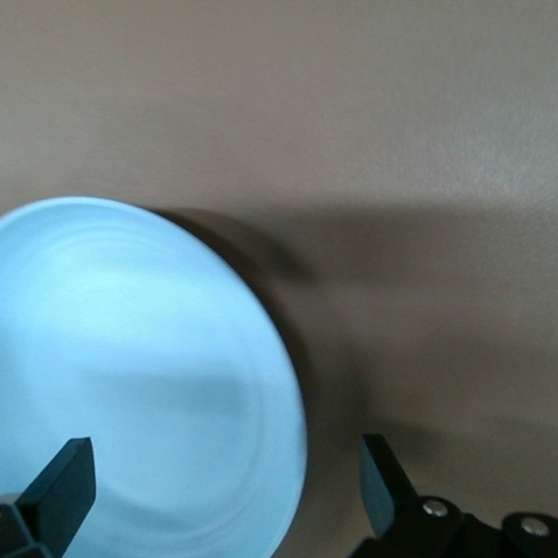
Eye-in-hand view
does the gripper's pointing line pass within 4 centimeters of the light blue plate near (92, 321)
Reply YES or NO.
NO

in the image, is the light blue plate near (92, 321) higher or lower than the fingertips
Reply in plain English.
In the image, the light blue plate near (92, 321) appears higher than the fingertips.

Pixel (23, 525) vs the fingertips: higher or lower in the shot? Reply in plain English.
In the shot, pixel (23, 525) appears lower than the fingertips.

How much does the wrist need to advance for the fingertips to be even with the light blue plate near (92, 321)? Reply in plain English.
That'd be 7.9 centimeters.

